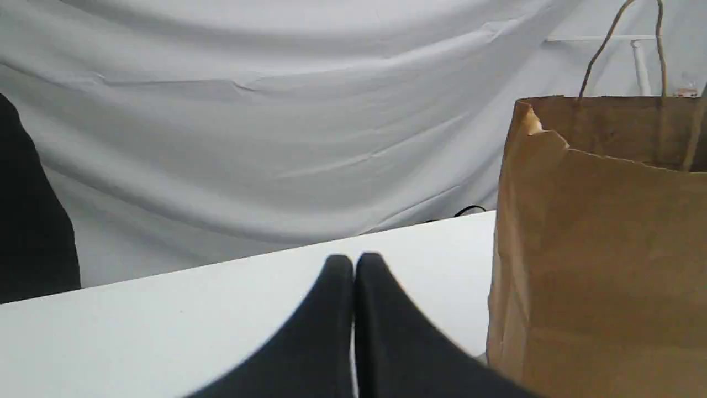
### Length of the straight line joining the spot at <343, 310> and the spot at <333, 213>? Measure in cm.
127.5

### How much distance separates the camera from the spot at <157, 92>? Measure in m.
1.062

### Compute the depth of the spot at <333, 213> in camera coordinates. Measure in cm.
135.9

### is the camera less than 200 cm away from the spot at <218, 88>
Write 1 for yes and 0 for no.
1

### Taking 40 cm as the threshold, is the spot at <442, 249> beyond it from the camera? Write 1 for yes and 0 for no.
1

